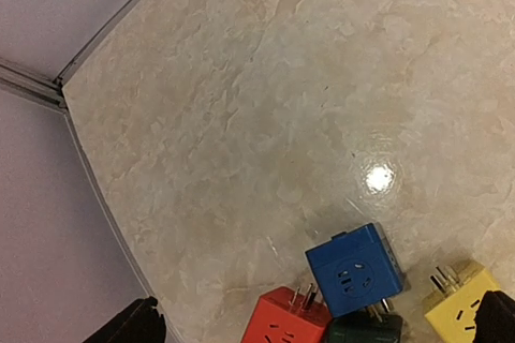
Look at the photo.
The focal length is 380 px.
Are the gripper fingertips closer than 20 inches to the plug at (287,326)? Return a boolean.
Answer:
true
